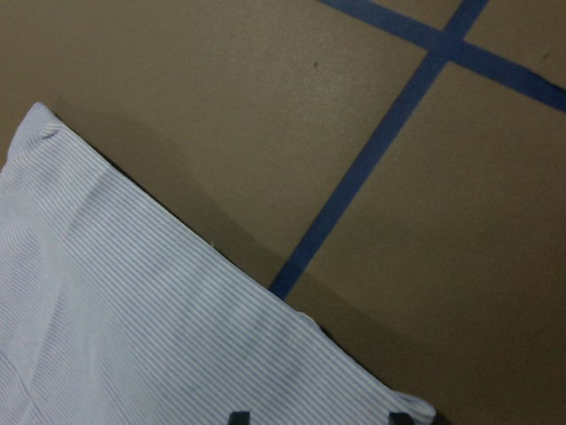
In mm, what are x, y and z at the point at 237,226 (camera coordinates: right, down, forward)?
(-25, 8, 218)

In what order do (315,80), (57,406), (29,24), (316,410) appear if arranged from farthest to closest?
1. (29,24)
2. (57,406)
3. (315,80)
4. (316,410)

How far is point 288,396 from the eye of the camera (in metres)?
0.189

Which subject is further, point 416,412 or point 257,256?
point 257,256

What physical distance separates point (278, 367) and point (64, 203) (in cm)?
18.0

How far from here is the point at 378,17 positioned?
0.652ft

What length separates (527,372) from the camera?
0.155 m

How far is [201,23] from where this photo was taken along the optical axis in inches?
9.76

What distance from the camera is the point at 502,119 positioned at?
0.556 ft

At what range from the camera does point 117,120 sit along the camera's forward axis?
0.268 m

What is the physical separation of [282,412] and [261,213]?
0.313 ft

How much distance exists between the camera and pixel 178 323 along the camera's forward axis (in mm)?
215

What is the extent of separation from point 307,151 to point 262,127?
3.1 centimetres

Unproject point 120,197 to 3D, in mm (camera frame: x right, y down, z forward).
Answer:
(-100, -8, 252)

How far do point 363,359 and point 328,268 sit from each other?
4.3 centimetres

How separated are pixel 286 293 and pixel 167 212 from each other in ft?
0.284

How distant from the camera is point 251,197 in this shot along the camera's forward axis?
21.7cm

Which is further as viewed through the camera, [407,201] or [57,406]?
[57,406]

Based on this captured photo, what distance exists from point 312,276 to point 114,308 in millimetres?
124

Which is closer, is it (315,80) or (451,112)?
(451,112)

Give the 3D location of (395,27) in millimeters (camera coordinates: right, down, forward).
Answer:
(53, -87, 194)

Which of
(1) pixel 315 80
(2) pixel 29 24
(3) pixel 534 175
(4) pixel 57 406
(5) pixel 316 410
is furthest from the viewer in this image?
(2) pixel 29 24

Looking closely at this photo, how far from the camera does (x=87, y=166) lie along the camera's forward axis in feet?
0.843
